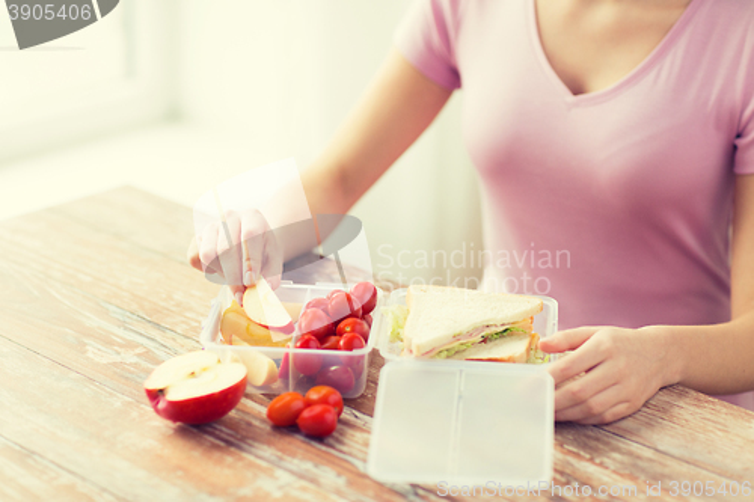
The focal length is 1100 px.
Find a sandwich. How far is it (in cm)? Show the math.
Position in the image: (466, 324)
Edges: (386, 317), (537, 335)
Apparent span = sqrt((537 - 386)^2 + (335 - 317)^2) = 152 px
Physical span: about 12.3 cm
Depth = focal length * physical span / apparent span = 1100 * 12.3 / 152 = 89.0 cm
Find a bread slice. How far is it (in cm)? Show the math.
Position in the image: (459, 314)
Edges: (406, 323), (540, 300)
Apparent span = sqrt((540 - 406)^2 + (323 - 300)^2) = 136 px
Physical span: about 11.2 cm
Depth = focal length * physical span / apparent span = 1100 * 11.2 / 136 = 90.6 cm
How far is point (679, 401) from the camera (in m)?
0.910
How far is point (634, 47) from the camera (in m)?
1.070
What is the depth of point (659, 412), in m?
0.896
